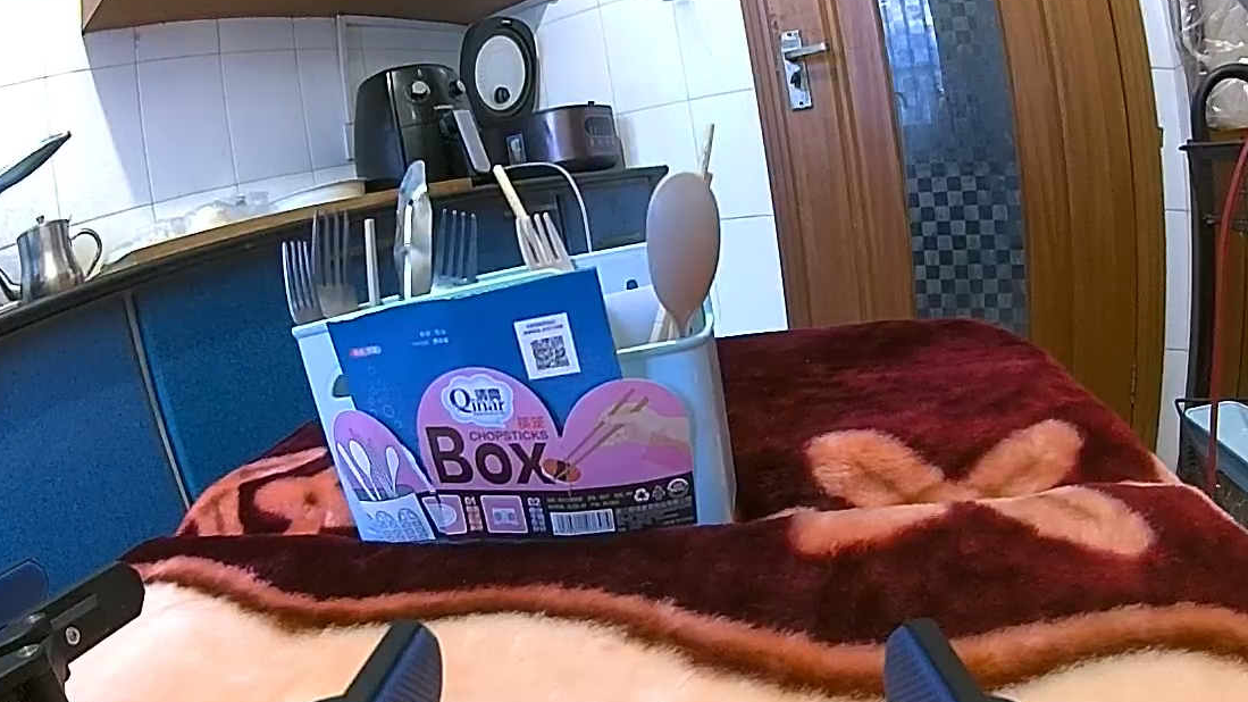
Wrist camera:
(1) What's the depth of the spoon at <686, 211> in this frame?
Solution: 22.7 cm or so.
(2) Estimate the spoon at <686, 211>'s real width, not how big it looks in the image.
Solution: About 2.5 cm.
